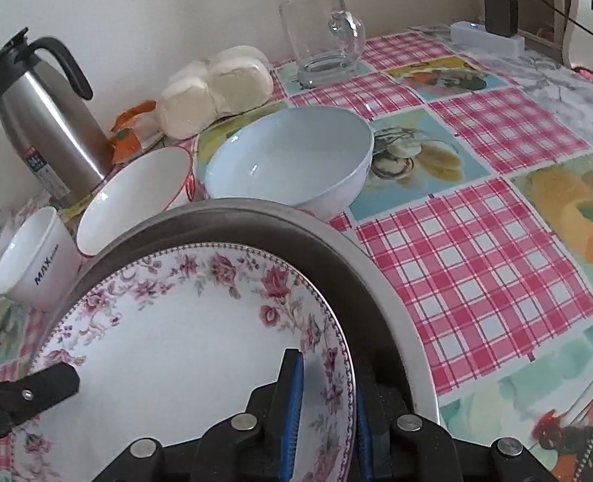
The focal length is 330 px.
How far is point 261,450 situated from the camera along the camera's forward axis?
0.07 metres

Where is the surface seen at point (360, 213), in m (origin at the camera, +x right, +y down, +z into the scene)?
(0.045, -0.020, 0.231)

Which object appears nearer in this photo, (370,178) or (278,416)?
(278,416)

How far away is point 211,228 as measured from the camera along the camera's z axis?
6.89 inches

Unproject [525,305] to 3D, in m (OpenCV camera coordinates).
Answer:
(0.128, 0.034, 0.151)

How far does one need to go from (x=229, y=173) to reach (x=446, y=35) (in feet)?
1.53

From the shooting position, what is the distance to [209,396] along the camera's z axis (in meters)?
0.14

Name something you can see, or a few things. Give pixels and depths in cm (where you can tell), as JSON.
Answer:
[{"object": "white square bowl", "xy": [35, 264], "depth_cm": 24.1}, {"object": "wide metal plate", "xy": [315, 226], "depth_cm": 14.4}, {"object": "steel thermos", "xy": [46, 119]}, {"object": "red-rimmed bowl", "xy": [138, 200], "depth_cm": 27.4}, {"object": "glass mug", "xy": [321, 38]}, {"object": "pale blue bowl", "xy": [288, 162], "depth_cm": 24.4}]

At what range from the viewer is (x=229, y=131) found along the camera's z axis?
1.201ft

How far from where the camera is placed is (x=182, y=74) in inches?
15.02

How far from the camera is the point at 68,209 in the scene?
41.6cm

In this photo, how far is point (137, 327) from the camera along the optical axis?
173mm

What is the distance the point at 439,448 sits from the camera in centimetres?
5.9

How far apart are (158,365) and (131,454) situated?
0.10 meters

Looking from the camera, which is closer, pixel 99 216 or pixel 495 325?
pixel 495 325

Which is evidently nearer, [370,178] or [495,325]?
[495,325]

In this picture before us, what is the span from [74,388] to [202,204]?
0.409 ft

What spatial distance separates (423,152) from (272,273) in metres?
0.18
